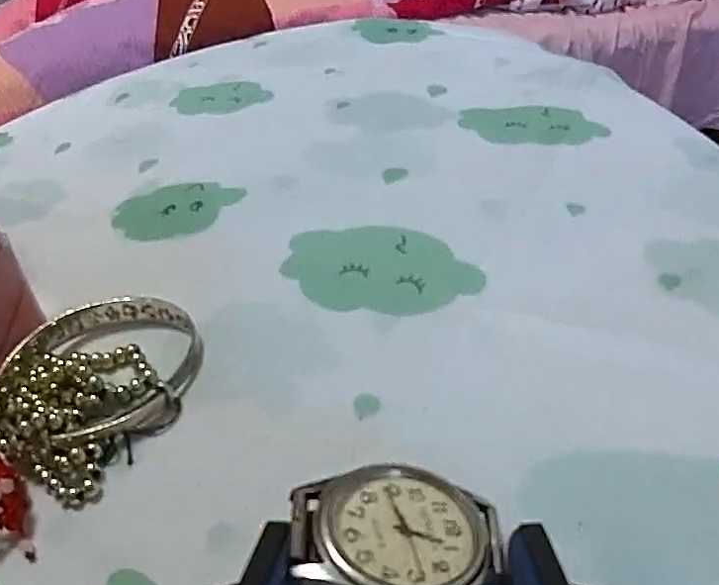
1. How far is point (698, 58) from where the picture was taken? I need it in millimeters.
1036 mm
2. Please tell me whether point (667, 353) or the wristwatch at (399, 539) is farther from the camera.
point (667, 353)
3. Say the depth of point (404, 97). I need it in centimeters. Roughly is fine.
31 cm
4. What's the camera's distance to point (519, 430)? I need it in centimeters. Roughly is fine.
15 cm
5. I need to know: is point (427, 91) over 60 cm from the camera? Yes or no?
no
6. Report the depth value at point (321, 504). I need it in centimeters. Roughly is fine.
11 cm
